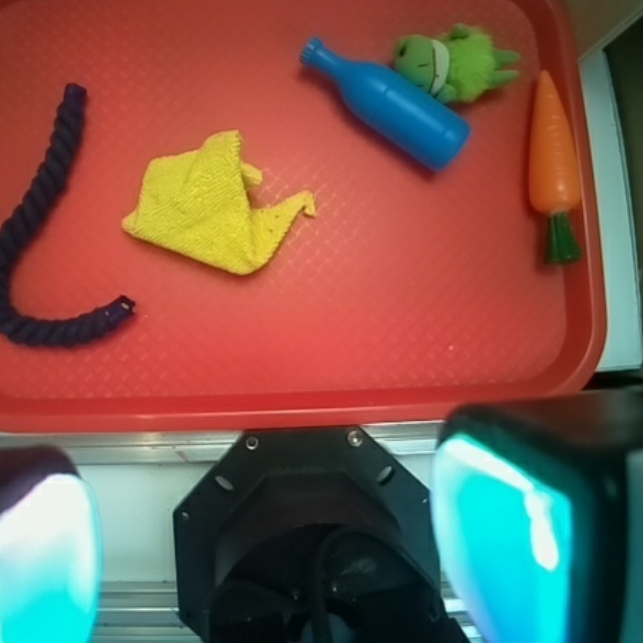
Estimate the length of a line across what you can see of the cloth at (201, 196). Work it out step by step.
True size ≈ 8.4 cm
Edges: (155, 158), (271, 256)
Size in the image = √((271 − 155)² + (256 − 158)²) = 152 px
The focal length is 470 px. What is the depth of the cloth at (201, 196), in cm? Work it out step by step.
Distance = focal length × true size ÷ size in the image = 470 × 8.4 ÷ 152 = 26.0 cm
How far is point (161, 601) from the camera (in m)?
0.272
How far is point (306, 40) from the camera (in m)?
0.292
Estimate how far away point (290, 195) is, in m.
0.286
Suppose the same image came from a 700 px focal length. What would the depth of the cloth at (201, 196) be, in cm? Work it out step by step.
Distance = focal length × true size ÷ size in the image = 700 × 8.4 ÷ 152 = 38.7 cm
